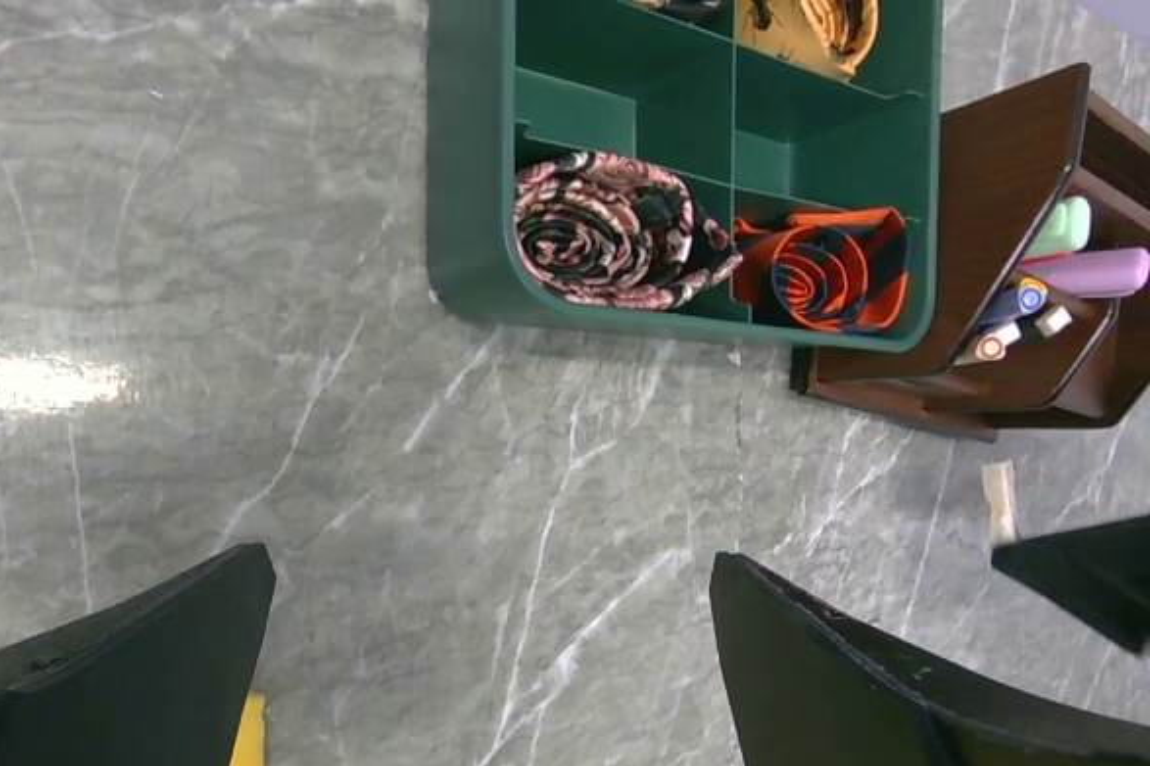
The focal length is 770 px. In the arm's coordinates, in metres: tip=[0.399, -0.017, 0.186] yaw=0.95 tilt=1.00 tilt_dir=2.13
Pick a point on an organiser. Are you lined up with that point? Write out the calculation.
Organiser: at (533, 79)
Going straight down, the gripper lands at: (281, 520)
Error right in the image ≈ 0.105 m
Error up in the image ≈ 0.198 m
Image right, in the arm's axes = (cos(yaw), sin(yaw)) = (cos(0.95), sin(0.95)) = (0.582, 0.813)
Image up, in the arm's axes = (-sin(yaw), cos(yaw)) = (-0.813, 0.582)
Move = error right * image right + error up * image up = 0.105 * (0.582, 0.813) + 0.198 * (-0.813, 0.582) = (-0.100, 0.201) m
New position = tip + move = (0.399, -0.017) + (-0.100, 0.201) = (0.299, 0.184) m
Length of the move = sqrt((-0.100)^2 + 0.201^2) = 0.225 m
Lined up (within 0.02 m)? 0.225 >= 0.02, so no
